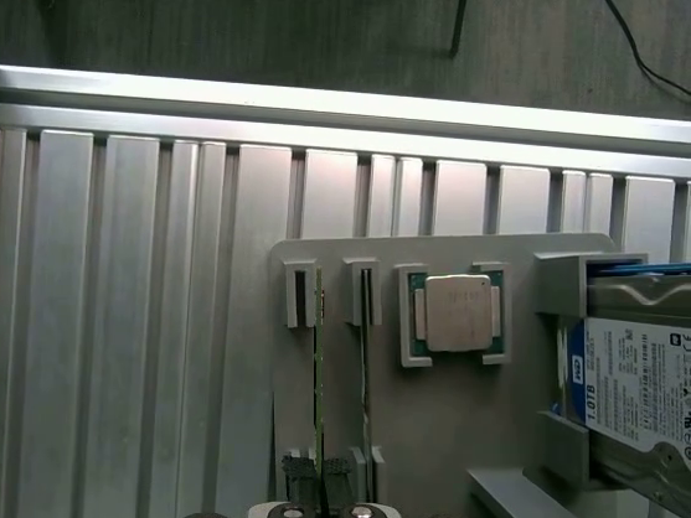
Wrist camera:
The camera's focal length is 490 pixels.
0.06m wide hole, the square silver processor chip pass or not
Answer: Yes.
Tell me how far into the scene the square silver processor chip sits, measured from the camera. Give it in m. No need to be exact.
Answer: 0.28
